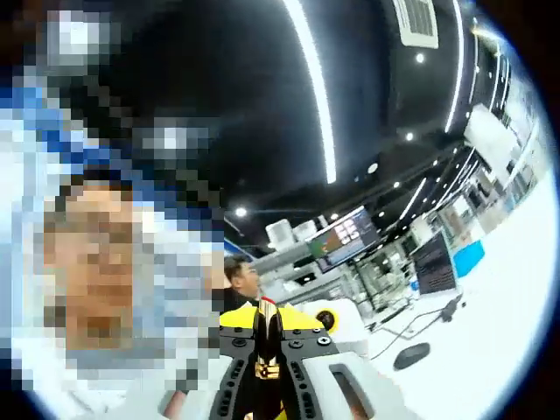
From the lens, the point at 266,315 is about 8.3 centimetres away.
